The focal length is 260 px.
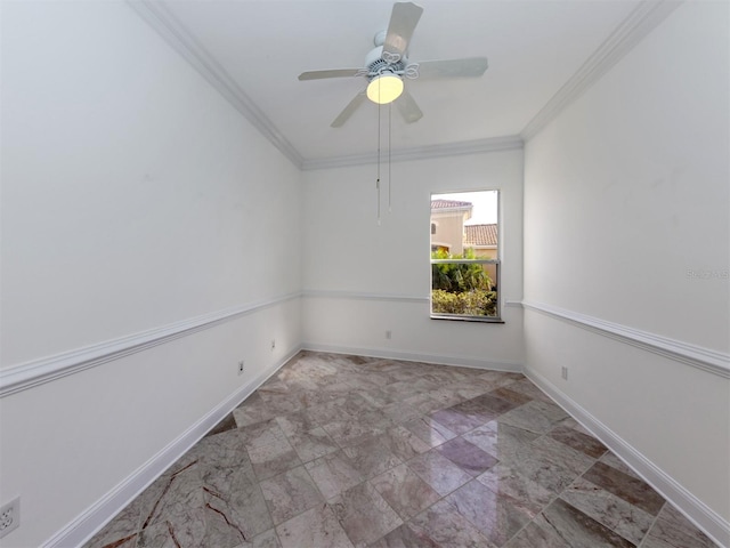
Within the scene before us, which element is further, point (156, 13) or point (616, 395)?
point (616, 395)

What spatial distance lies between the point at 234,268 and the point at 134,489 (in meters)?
1.54

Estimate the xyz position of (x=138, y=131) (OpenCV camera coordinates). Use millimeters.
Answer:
(-1290, -809, 1489)

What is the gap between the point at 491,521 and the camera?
1350mm

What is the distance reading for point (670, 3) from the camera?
4.61ft

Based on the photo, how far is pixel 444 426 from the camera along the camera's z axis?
6.99 ft

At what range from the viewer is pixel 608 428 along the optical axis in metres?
1.88

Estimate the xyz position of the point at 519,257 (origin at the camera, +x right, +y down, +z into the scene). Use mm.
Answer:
(1877, -201, 3174)

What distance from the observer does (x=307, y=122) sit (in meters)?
2.77

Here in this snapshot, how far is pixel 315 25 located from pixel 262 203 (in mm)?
1613

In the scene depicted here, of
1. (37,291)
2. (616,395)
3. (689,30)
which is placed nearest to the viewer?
(37,291)

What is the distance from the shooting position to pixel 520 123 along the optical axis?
2.80 m

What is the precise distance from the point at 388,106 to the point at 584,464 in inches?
126

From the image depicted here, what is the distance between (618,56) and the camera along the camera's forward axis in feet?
5.72

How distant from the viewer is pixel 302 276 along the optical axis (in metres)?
3.88

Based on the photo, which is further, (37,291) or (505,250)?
(505,250)

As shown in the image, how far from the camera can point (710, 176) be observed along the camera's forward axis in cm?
127

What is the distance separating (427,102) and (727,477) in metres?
3.01

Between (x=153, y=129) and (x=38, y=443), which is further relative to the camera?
(x=153, y=129)

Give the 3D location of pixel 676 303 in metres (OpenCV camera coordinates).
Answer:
(1.70, 0.16, 1.42)

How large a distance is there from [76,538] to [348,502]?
126 centimetres

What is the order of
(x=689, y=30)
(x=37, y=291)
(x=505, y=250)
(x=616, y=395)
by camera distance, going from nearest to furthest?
(x=37, y=291) < (x=689, y=30) < (x=616, y=395) < (x=505, y=250)

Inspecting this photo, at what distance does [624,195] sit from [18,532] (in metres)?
3.53
